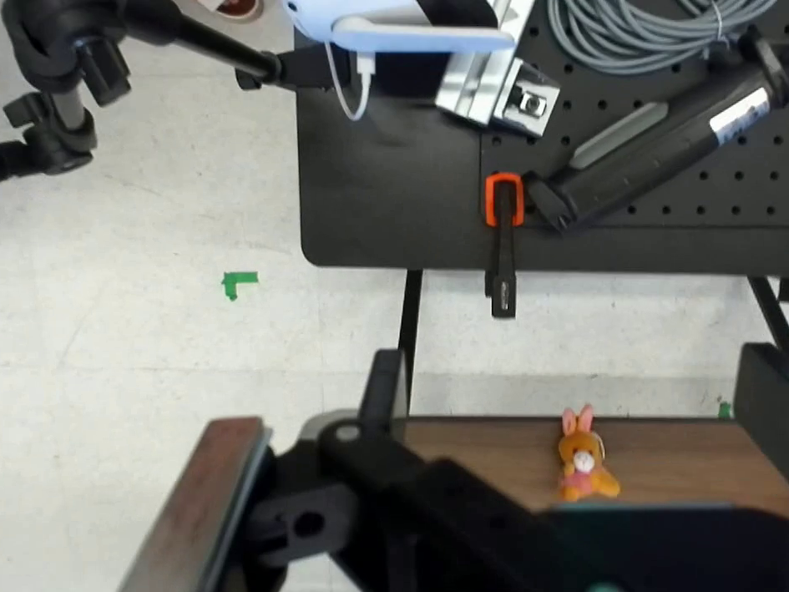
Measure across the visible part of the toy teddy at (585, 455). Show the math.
Actual size ≈ 8.0 cm
Edges: (581, 409), (590, 493)
Apparent size = √((590 - 581)² + (493 - 409)²) = 84 px
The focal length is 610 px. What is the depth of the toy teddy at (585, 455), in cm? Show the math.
Depth = focal length × actual size / apparent size = 610 × 8.0 / 84 = 58.1 cm
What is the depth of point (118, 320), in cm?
137.6
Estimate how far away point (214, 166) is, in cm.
129.3
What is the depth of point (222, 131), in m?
1.28
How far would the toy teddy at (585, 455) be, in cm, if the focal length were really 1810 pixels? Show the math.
Depth = focal length × actual size / apparent size = 1810 × 8.0 / 84 = 172.4 cm
